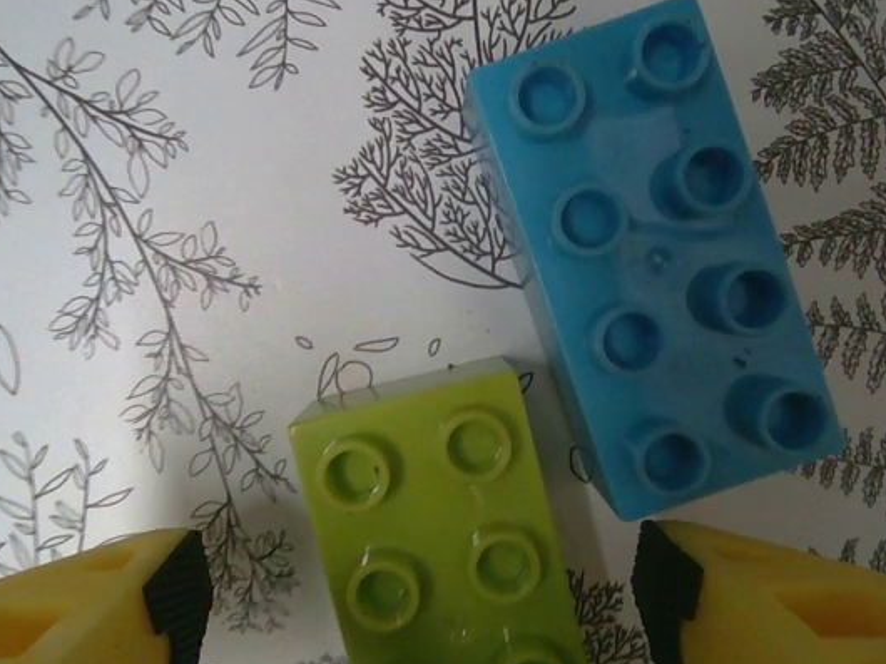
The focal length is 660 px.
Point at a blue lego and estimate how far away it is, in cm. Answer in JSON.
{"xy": [652, 250], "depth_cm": 8.5}
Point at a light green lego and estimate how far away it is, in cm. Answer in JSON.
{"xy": [443, 551], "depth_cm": 8.6}
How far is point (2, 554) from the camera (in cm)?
10.8
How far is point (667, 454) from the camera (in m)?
0.086
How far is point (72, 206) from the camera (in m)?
0.105
